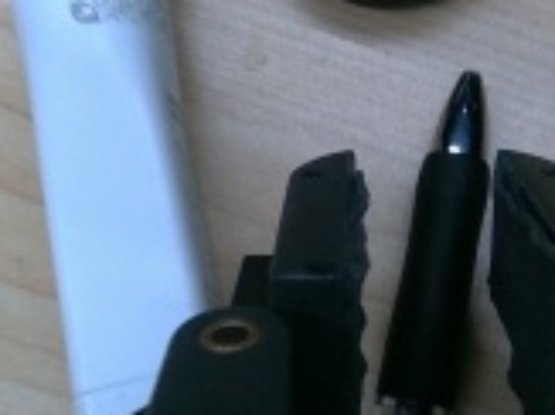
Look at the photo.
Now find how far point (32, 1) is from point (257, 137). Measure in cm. 4.1 cm.
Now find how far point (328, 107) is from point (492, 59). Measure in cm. 3.1 cm.
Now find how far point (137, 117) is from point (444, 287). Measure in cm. 5.0 cm.
